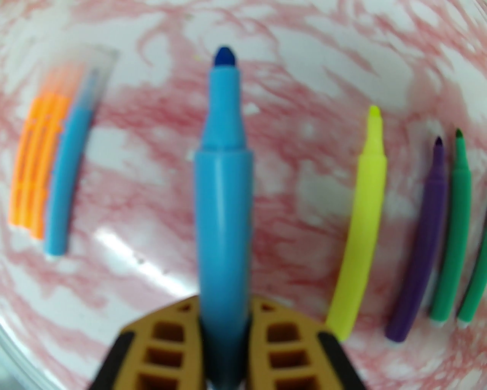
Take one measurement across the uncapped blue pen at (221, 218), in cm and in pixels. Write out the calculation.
True size ≈ 1.3 cm
Endpoints: (195, 218), (251, 218)
Apparent size = 251 - 195 = 56 px
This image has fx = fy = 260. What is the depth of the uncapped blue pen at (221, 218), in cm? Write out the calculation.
Distance from the camera = focal length * true size / apparent size = 260 * 1.3 / 56 = 6.0 cm
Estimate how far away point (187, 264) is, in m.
0.124
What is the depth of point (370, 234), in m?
0.100
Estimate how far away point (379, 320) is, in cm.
10.9
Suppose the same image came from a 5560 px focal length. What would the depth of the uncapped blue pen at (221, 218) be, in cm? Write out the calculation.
Distance from the camera = focal length * true size / apparent size = 5560 * 1.3 / 56 = 129.1 cm
